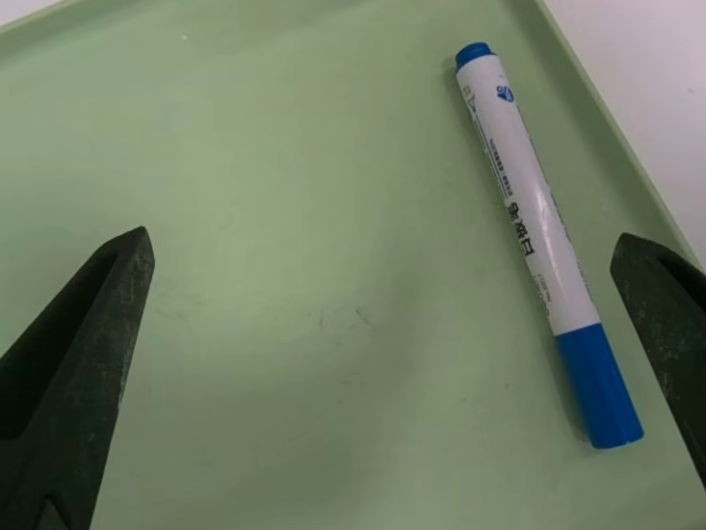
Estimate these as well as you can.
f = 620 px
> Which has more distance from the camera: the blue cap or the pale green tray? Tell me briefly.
Probably the pale green tray.
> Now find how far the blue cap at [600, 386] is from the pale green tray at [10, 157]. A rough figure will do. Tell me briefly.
9 inches or so.
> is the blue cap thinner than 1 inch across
yes
